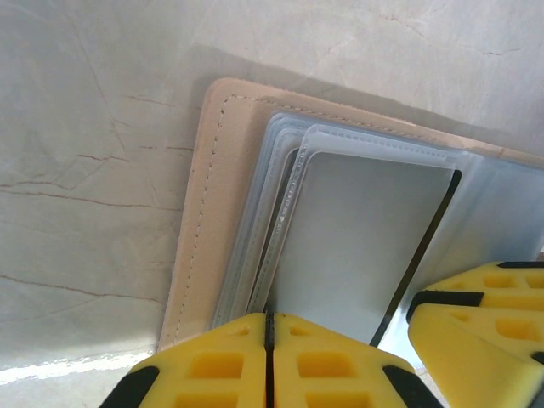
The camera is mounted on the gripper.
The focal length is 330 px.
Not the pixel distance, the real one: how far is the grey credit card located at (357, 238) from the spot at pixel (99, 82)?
~8.2 centimeters
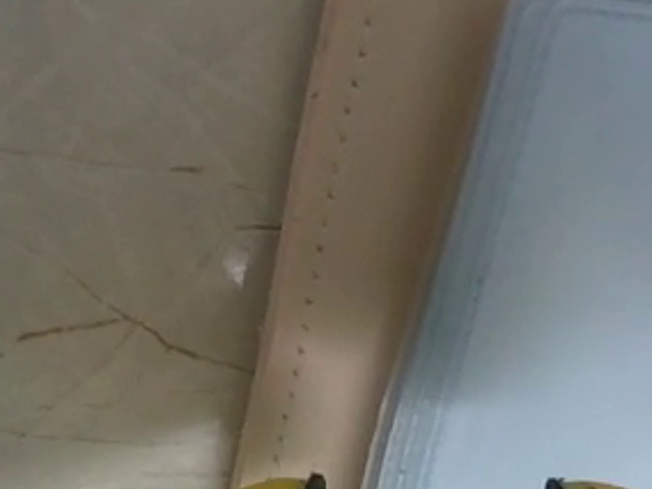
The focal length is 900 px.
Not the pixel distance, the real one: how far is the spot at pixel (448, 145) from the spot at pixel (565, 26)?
~1.7 centimeters
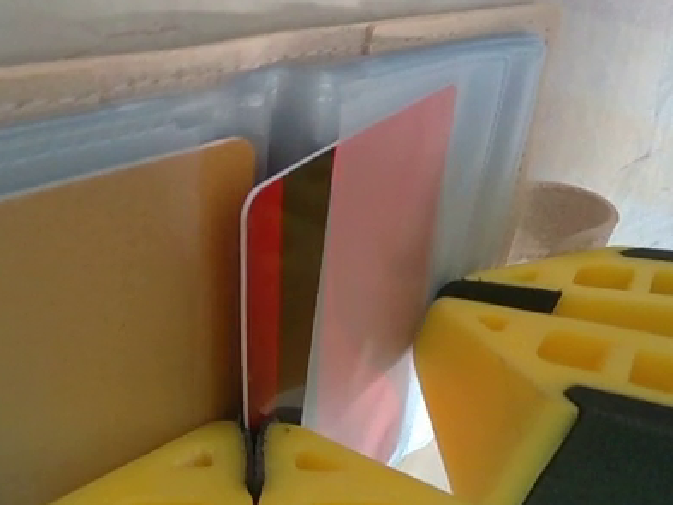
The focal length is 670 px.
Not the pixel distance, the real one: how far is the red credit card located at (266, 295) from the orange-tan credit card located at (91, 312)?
~2.4 centimeters
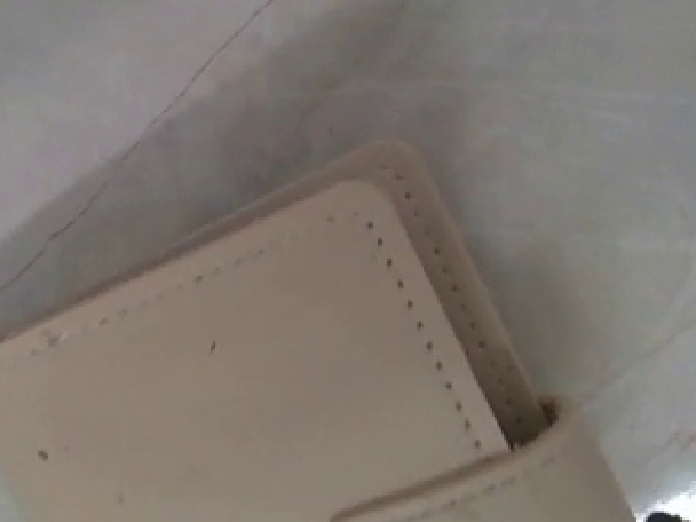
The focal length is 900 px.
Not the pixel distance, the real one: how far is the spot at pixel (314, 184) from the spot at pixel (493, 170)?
~2.8 centimeters
